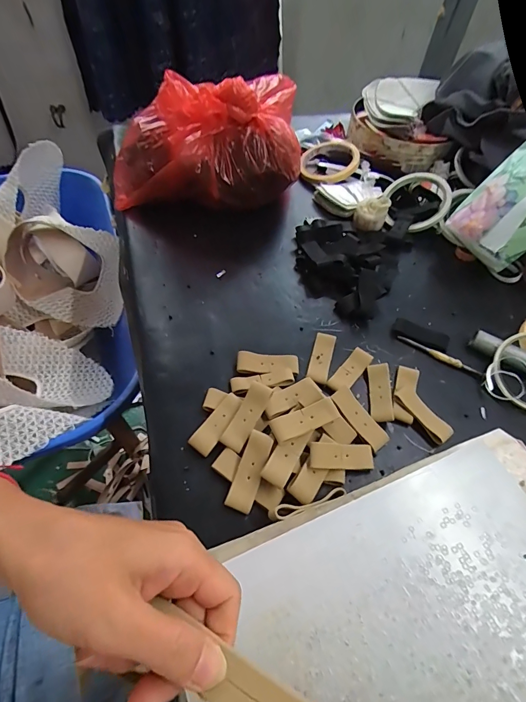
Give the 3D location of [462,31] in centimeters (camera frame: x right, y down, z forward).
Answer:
(35.2, -56.4, 64.1)

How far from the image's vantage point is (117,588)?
0.505 ft

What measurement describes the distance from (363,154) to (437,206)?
0.502 ft

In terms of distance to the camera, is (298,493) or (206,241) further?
(206,241)

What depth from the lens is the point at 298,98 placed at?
1336mm

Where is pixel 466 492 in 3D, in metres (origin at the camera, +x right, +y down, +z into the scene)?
(0.149, 0.103, 0.265)

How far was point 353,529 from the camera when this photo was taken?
247 millimetres

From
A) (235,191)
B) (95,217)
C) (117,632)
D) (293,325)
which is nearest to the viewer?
(117,632)

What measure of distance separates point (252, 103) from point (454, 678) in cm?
53.3

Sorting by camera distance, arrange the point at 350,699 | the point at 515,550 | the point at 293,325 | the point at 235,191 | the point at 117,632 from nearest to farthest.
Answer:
the point at 117,632, the point at 350,699, the point at 515,550, the point at 293,325, the point at 235,191

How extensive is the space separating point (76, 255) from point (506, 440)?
636 mm

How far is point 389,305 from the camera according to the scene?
430 mm

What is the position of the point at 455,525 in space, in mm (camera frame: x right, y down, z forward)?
(134, 122, 252)

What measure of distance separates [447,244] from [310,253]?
20.7cm

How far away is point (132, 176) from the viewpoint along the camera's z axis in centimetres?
47.5

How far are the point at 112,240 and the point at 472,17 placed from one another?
0.72m

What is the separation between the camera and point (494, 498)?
26.3cm

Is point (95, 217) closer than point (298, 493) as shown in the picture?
No

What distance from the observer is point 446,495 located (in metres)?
0.26

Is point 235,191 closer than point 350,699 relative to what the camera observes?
No

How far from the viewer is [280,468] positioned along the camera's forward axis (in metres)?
0.29

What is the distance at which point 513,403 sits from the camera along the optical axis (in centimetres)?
36.1

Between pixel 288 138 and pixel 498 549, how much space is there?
45.9 cm
